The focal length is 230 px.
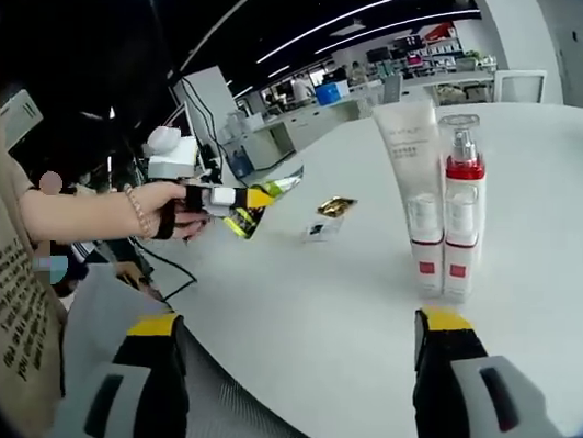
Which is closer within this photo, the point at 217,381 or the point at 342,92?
the point at 217,381

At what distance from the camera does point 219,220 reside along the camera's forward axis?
26.50 inches

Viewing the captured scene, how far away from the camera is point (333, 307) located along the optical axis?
25.5cm

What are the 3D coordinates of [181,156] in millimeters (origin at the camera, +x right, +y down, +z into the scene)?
(-144, -81, 269)

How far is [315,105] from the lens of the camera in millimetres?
2893

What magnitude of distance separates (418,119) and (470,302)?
0.187 metres

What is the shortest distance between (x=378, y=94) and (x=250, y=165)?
8.530 feet

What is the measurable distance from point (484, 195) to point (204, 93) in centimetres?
495.0

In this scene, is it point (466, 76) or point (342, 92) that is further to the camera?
point (342, 92)

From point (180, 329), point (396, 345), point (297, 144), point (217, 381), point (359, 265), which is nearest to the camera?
point (180, 329)

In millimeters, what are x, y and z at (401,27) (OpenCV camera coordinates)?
(2413, -4244, 3349)

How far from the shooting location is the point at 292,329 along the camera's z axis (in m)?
0.251

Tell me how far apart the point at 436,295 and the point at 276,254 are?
27.1 centimetres

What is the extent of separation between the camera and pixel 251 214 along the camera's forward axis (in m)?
0.329

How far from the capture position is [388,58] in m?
3.795

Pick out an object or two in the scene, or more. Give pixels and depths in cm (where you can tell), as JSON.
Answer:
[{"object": "white tube", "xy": [408, 170], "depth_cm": 19.5}, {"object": "table", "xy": [312, 313], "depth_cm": 26.1}, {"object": "red-capped pump bottle", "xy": [461, 187], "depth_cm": 14.4}, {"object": "small clear sachet", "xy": [320, 228]}, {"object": "gold sachet", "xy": [334, 206], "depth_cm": 45.4}]

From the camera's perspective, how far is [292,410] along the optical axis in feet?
0.533

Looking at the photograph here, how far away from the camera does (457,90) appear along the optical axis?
2797mm
